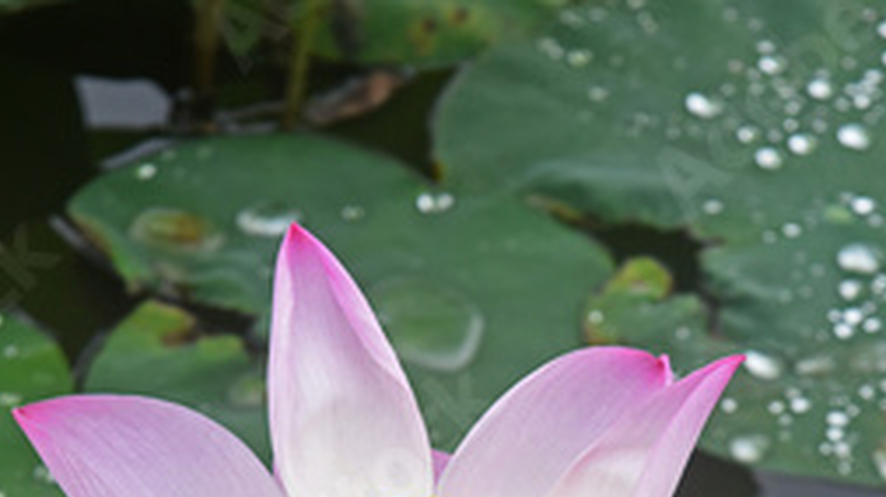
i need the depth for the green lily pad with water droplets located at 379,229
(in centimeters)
94.1
